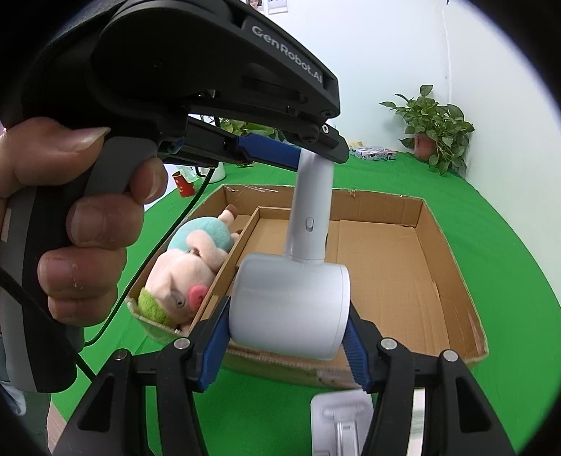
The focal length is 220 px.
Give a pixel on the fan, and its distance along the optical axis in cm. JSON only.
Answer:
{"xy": [294, 302], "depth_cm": 10.2}

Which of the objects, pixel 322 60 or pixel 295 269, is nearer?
pixel 295 269

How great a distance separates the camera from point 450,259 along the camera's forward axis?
9.40 inches

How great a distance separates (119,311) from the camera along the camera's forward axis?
0.295m

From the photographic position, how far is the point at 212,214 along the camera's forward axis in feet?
1.555

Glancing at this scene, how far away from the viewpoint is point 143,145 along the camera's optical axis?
74 mm

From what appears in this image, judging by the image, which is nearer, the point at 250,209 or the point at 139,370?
the point at 139,370

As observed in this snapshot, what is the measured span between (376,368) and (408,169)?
0.944m

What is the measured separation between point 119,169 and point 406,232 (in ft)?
1.542

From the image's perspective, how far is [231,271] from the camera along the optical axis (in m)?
0.305

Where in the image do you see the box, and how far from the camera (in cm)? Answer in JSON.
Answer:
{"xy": [459, 281], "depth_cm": 20.3}

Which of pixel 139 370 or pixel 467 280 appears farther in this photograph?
pixel 467 280

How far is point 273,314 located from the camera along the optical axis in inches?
3.96

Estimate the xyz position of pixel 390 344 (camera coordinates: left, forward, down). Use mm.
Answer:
(-45, 72, 47)

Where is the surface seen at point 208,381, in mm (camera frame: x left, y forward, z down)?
(28, 66, 58)

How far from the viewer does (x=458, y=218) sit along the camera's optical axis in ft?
1.510

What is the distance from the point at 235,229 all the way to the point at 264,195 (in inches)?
3.94

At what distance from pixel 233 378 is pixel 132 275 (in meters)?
0.318

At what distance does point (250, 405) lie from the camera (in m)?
0.180
